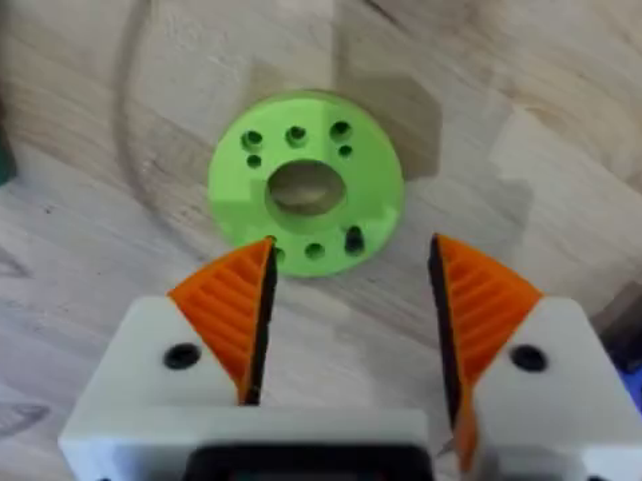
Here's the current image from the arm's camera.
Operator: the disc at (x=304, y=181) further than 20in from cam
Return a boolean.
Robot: false
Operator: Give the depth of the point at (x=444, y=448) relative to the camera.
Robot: 31.5cm
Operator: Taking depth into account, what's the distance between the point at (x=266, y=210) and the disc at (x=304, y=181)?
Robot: 2.6cm
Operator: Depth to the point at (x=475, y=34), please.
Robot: 20.7cm
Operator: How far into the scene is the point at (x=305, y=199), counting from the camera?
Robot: 24.2cm
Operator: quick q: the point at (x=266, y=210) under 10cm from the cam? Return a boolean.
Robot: false
